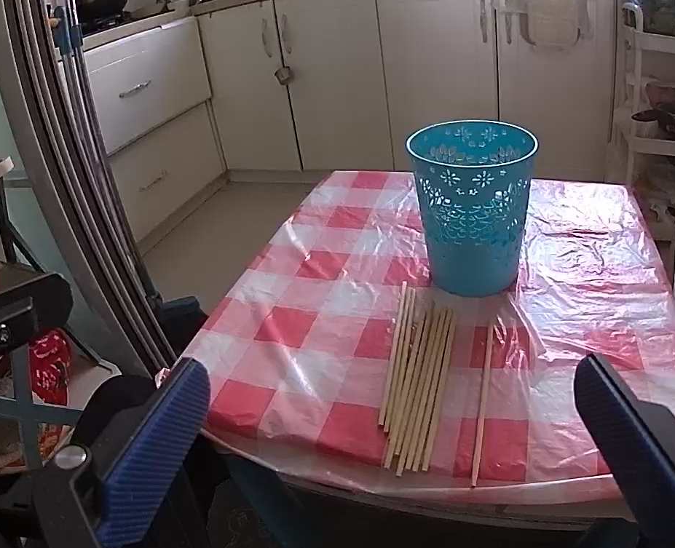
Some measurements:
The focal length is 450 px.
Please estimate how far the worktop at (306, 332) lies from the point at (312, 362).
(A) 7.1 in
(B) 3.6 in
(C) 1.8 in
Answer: C
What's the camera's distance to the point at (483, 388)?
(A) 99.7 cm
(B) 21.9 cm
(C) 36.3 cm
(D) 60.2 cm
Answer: C
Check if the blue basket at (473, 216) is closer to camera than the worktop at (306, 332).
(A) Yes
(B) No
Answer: A
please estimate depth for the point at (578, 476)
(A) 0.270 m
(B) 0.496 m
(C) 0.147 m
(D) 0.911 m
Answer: A
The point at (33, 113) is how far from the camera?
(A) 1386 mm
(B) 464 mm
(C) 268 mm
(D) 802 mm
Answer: B
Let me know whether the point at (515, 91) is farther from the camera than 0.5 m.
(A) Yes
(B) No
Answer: A
